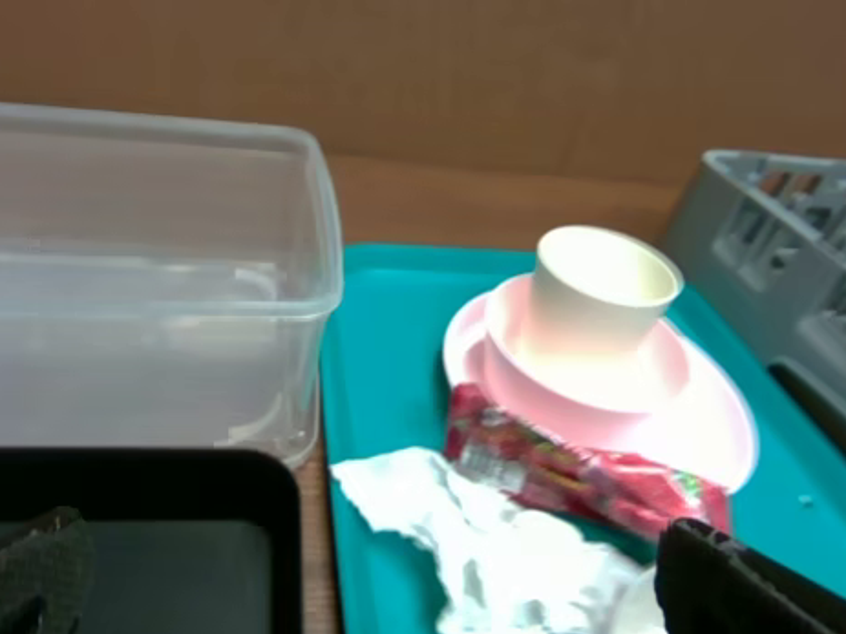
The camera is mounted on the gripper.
Query: Figure out whether the white napkin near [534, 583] lies left or right of the hand.
Result: Right
Query: Figure out whether the red snack wrapper lies left or right of the hand.
Result: Right
Query: Suppose you drive the end effector forward by 8.4 cm. Would you still come up short of the red snack wrapper? True or false?
Result: True
